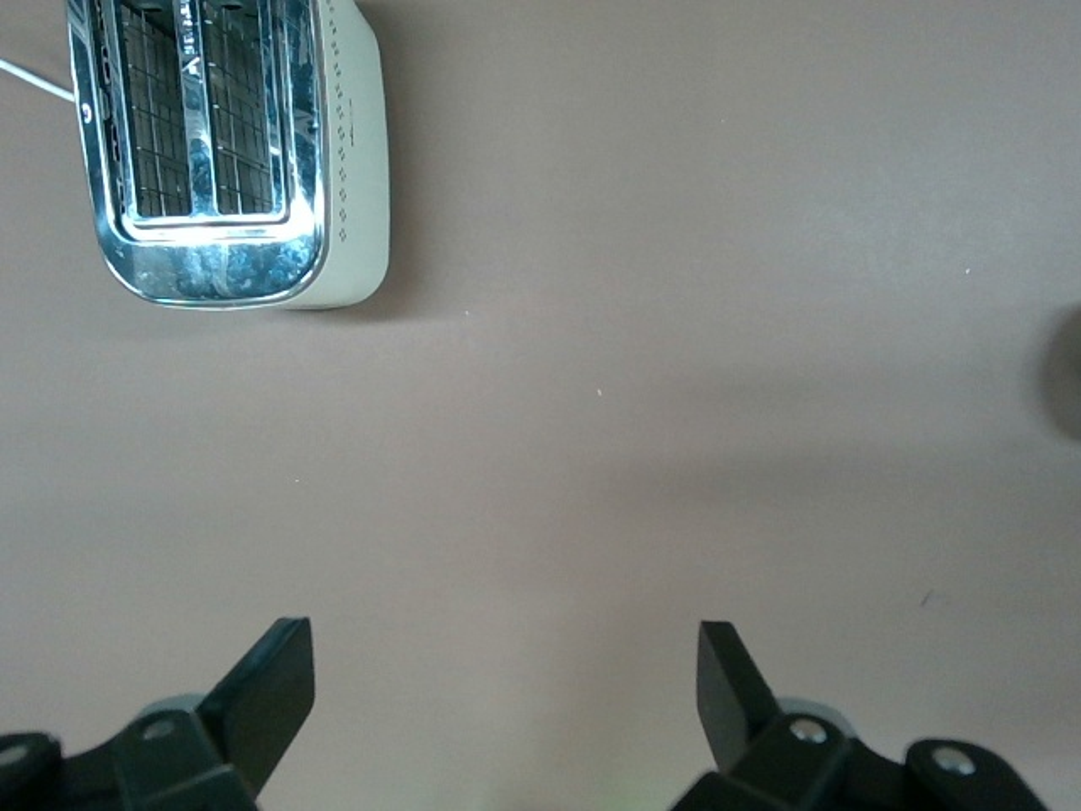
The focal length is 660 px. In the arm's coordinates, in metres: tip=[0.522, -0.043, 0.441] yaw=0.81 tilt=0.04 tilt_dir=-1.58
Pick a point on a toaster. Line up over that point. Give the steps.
Toaster: pixel (233, 114)
Spot straight below the gripper: (548, 425)
Error right in the picture ≈ -0.197 m
Error up in the picture ≈ 0.230 m
Picture right, in the arm's axes = (cos(yaw), sin(yaw)) = (cos(0.81), sin(0.81)) = (0.689, 0.724)
Picture up, in the arm's axes = (-sin(yaw), cos(yaw)) = (-0.724, 0.689)
Move = error right · picture right + error up · picture up = -0.197 · (0.689, 0.724) + 0.230 · (-0.724, 0.689) = (-0.302, 0.016) m
New position = tip + move = (0.522, -0.043) + (-0.302, 0.016) = (0.220, -0.027) m
Length of the move = √((-0.302)² + 0.016²) = 0.302 m
Lined up before the move (within 0.02 m)? 0.302 ≥ 0.02, so no
